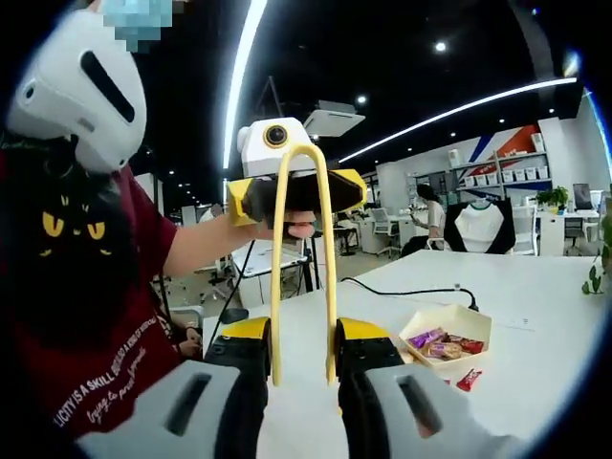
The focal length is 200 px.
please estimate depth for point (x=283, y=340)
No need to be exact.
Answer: Estimated at 0.4 m.
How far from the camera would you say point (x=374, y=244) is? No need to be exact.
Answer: Estimated at 4.1 m.
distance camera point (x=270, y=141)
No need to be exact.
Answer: About 0.2 m from the camera.
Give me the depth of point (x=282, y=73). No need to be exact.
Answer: 2.1 m, roughly.
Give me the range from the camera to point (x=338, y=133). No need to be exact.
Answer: About 3.5 m from the camera.
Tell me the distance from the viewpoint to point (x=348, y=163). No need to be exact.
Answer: Roughly 5.4 m from the viewpoint.
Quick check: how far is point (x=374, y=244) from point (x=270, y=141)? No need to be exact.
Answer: Just about 4.2 m.
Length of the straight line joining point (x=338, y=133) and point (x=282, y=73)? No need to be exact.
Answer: Close to 1.7 m.
